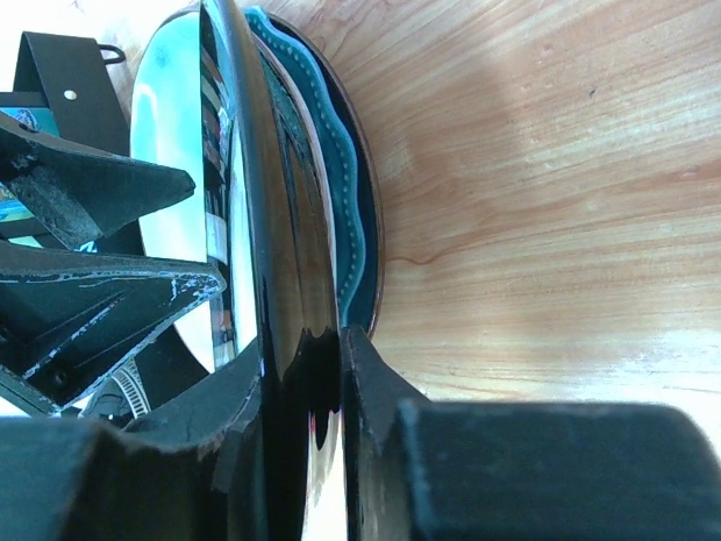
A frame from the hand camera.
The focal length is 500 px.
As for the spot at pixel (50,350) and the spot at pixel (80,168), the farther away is the spot at pixel (80,168).
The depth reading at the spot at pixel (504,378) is 21 centimeters.
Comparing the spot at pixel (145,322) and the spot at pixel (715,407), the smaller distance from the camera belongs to the spot at pixel (715,407).
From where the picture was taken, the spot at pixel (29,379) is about 17 centimeters away.
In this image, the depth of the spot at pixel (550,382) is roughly 19 centimeters.
